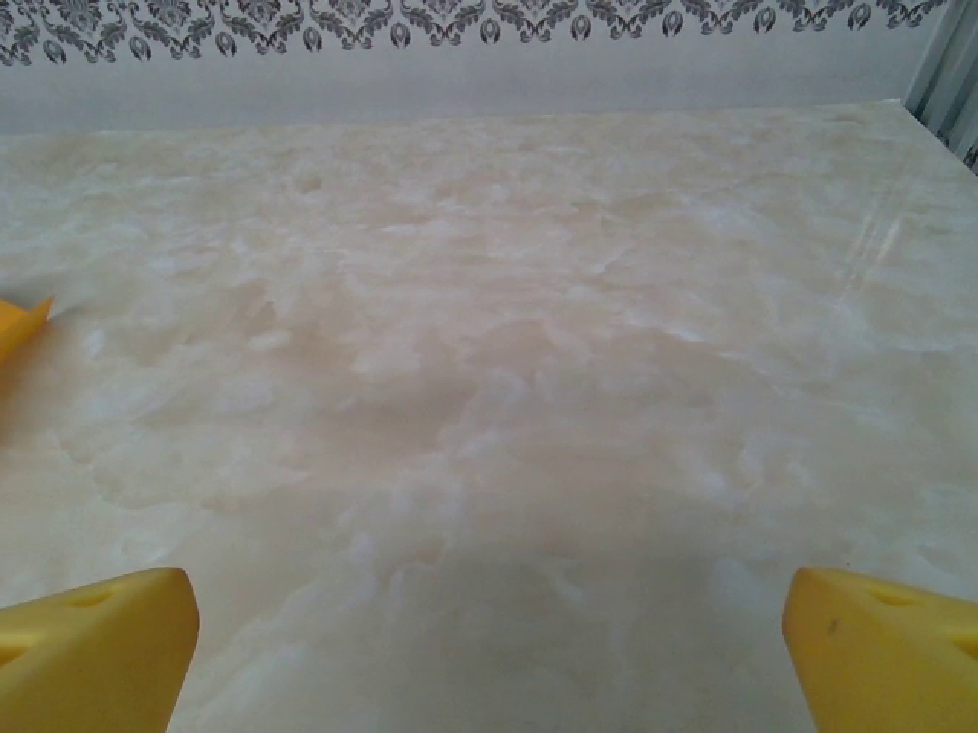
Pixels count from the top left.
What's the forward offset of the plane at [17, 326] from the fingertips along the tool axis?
About 6.6 in
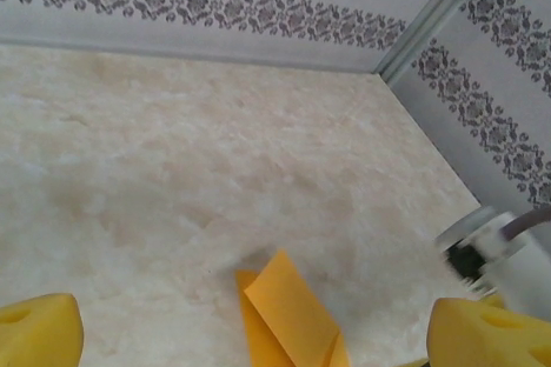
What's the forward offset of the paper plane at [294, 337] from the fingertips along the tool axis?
About 8.5 in
